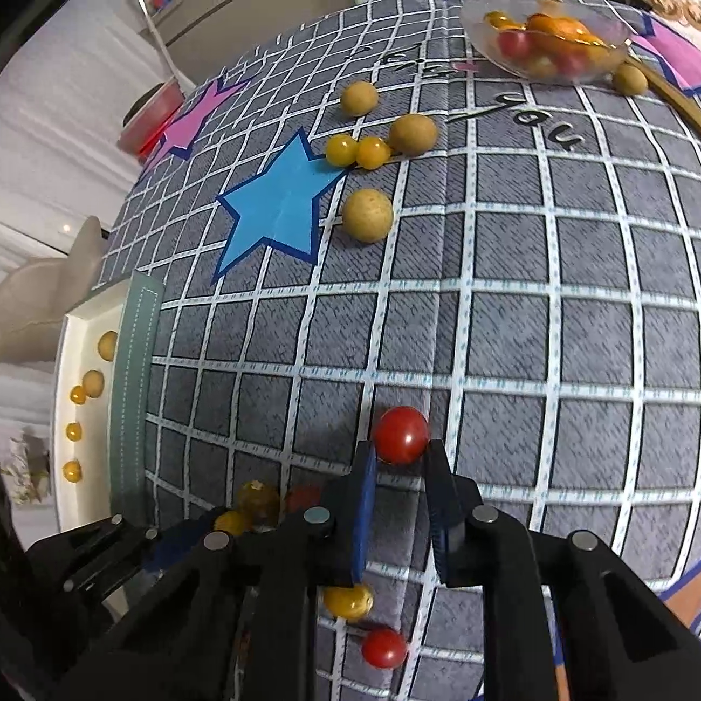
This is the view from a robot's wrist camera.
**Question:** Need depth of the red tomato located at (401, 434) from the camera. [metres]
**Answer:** 0.115 metres

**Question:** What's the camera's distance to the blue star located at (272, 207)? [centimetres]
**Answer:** 19.0 centimetres

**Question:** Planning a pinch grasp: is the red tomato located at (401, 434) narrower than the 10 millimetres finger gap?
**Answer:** No

